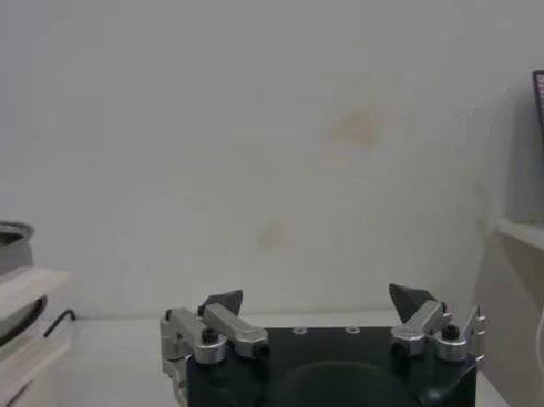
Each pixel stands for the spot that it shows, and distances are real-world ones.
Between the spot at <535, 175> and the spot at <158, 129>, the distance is 650 millimeters.
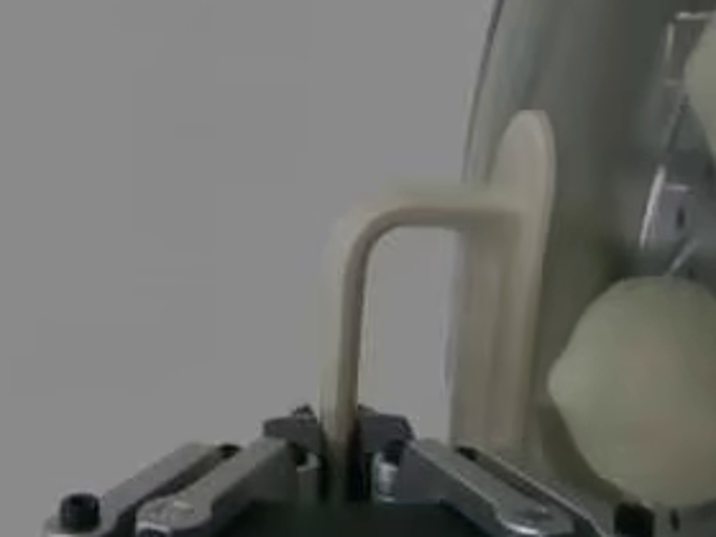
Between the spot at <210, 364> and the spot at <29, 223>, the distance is 141 millimeters.
